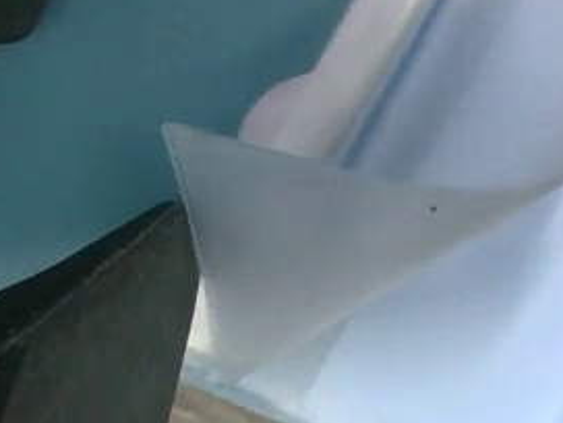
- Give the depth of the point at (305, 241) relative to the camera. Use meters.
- 0.164 meters
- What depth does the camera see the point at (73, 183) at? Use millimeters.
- 153 millimeters
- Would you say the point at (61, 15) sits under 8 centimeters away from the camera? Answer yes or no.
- No
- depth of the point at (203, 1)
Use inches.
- 5.6 inches
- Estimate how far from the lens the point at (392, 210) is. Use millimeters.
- 165 millimeters
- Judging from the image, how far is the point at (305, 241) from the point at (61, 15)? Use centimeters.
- 5.7 centimeters
